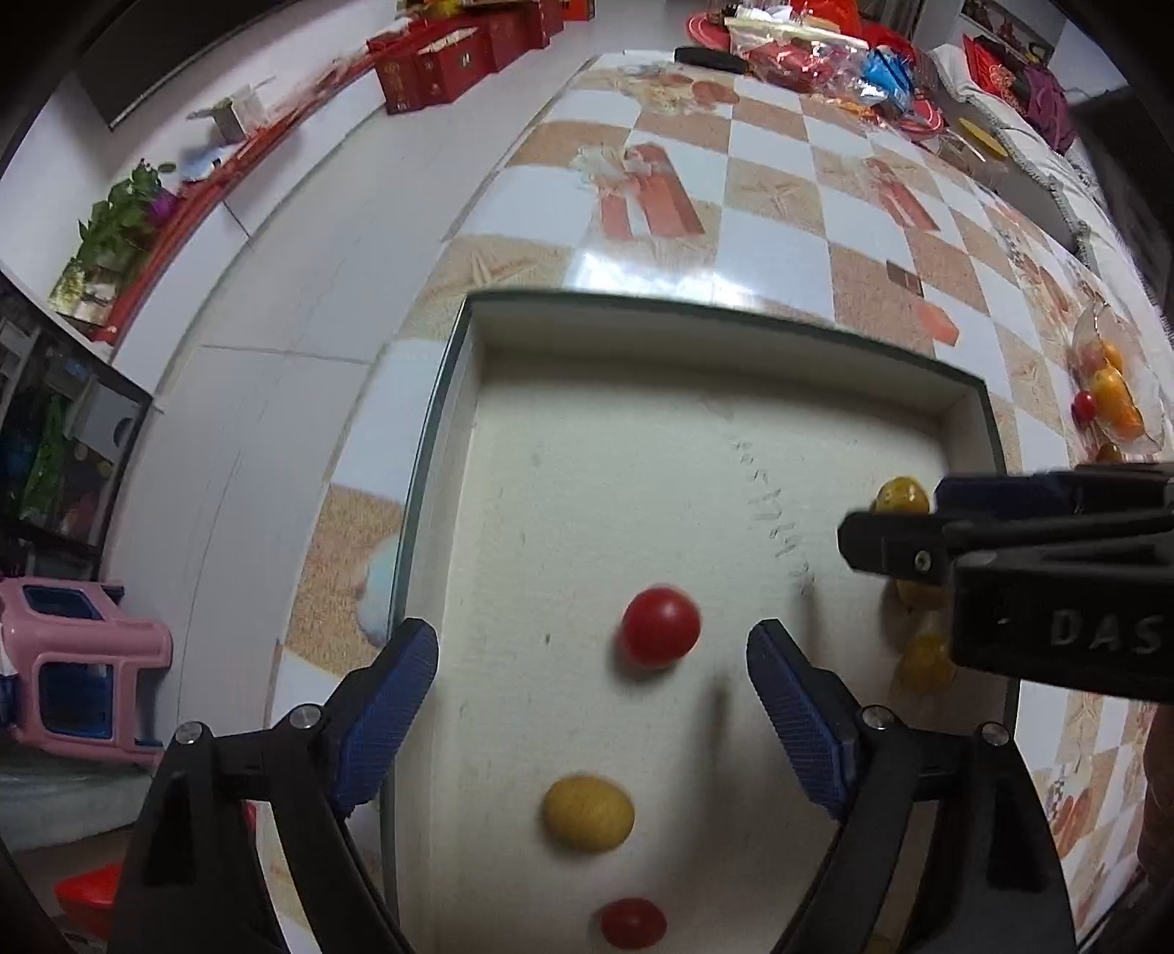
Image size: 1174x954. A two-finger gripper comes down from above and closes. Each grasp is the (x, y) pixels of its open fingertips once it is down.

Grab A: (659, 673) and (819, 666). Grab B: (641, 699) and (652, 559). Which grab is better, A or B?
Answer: B

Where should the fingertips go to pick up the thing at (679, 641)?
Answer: [[654, 558], [657, 701]]

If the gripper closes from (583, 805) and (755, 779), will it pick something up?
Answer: No

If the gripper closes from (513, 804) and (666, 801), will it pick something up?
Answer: Yes

